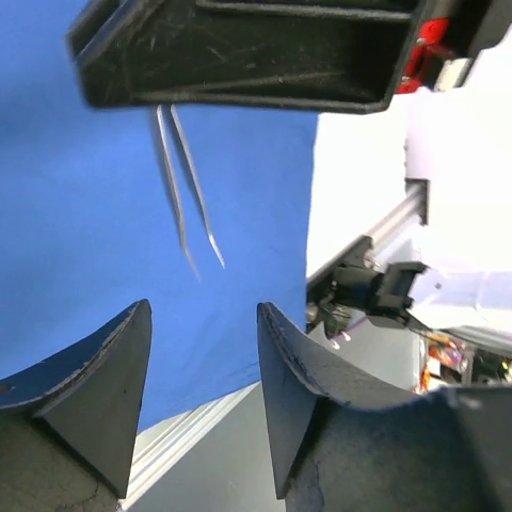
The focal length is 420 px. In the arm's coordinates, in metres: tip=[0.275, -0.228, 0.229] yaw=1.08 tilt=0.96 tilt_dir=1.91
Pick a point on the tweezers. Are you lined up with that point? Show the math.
Tweezers: pixel (169, 116)
Spot straight below the gripper: (13, 234)
Gap right in the picture ≈ 0.137 m
Gap up in the picture ≈ 0.088 m
Picture right, in the arm's axes = (cos(yaw), sin(yaw)) = (cos(1.08), sin(1.08)) = (0.471, 0.882)
Picture up, in the arm's axes = (-sin(yaw), cos(yaw)) = (-0.882, 0.471)
Move = gap right * picture right + gap up * picture up = 0.137 * (0.471, 0.882) + 0.088 * (-0.882, 0.471) = (-0.013, 0.162) m
New position = tip + move = (0.275, -0.228) + (-0.013, 0.162) = (0.262, -0.066) m
Length of the move = sqrt((-0.013)^2 + 0.162^2) = 0.163 m
Lined up (within 0.02 m)? 0.163 >= 0.02, so no
